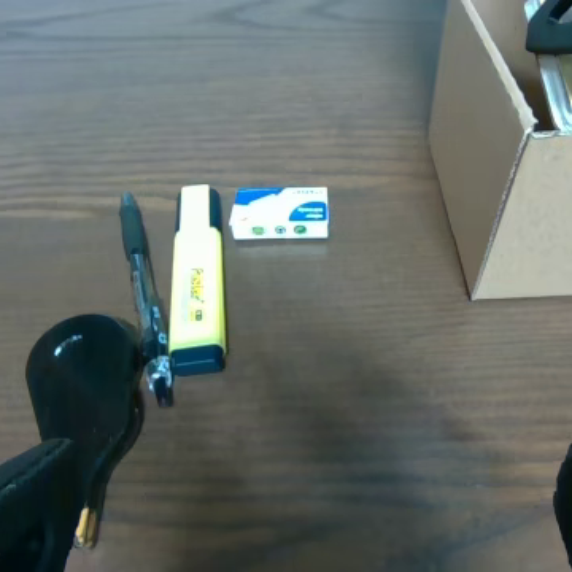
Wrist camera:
The camera's distance to the yellow highlighter comes out to 0.25m.
